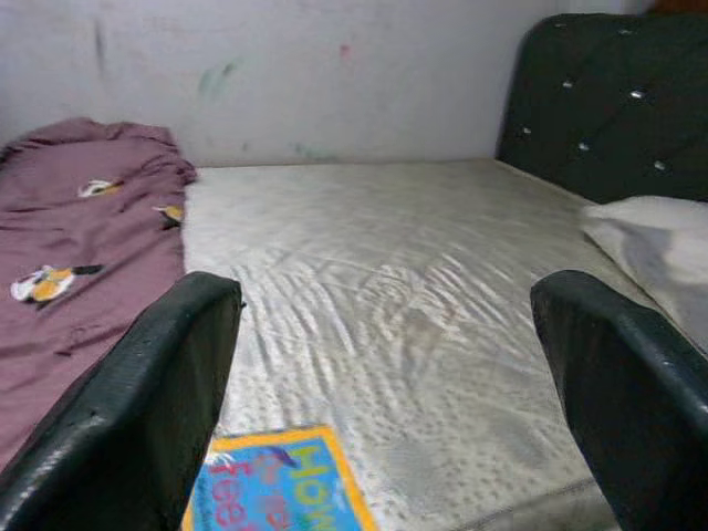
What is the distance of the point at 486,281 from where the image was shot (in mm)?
918

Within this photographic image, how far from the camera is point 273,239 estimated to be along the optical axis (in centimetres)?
101.4

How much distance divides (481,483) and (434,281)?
1.467 ft

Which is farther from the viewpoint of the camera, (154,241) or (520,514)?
(154,241)

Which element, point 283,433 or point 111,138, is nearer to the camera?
point 283,433

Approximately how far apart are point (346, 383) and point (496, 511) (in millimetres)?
241

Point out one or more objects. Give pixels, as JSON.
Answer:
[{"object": "pale wall", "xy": [332, 76]}, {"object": "dark padded headboard", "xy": [608, 100]}]

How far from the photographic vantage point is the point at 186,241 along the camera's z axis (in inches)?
38.17

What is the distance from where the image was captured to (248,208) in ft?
3.816

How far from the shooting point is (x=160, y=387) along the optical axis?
63 mm

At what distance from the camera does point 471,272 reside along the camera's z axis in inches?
37.30

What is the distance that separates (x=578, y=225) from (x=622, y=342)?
51.93 inches

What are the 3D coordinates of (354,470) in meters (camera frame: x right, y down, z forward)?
(0.001, 0.238, 0.511)

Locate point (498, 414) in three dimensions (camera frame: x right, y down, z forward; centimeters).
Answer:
(19.3, 20.5, 60.0)

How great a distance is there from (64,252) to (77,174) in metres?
0.382

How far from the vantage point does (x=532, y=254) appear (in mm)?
1054

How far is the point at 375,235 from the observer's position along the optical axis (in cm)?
108.4

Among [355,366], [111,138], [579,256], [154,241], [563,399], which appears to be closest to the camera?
[563,399]
